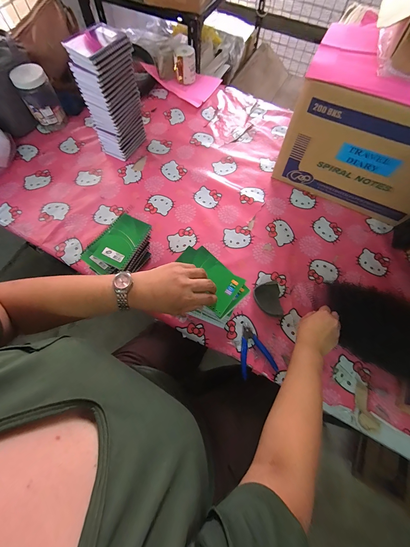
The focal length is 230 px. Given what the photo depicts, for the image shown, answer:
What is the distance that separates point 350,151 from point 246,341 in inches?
20.91

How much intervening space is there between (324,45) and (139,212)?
0.58 m

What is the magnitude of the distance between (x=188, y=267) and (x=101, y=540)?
29.9 cm

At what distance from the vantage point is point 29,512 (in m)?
0.16

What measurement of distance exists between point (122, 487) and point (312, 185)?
790mm

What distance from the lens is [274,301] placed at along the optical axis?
581 mm

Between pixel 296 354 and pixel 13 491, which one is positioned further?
pixel 296 354

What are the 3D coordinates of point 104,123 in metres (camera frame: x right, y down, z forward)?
(-0.294, -0.436, 0.681)

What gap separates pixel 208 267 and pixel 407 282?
22.22 inches

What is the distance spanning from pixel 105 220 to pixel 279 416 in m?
0.65

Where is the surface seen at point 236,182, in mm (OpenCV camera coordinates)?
(101, -294, 760)

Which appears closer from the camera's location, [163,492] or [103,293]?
[163,492]

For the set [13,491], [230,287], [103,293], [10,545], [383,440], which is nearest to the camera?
[10,545]

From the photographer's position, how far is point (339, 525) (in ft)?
3.41

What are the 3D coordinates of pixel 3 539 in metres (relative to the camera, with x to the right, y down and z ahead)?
(-0.123, 0.162, 0.142)

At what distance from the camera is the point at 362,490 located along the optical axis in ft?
3.47

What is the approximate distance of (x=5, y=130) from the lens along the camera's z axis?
782mm

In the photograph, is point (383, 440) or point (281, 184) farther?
point (281, 184)

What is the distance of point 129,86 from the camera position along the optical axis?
2.120ft

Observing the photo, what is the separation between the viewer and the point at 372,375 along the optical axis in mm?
532

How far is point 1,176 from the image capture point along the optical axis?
72.9 centimetres

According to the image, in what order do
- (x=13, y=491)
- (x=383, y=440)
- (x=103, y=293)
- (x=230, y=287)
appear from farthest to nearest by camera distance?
(x=383, y=440) → (x=230, y=287) → (x=103, y=293) → (x=13, y=491)

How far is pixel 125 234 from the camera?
1.817ft
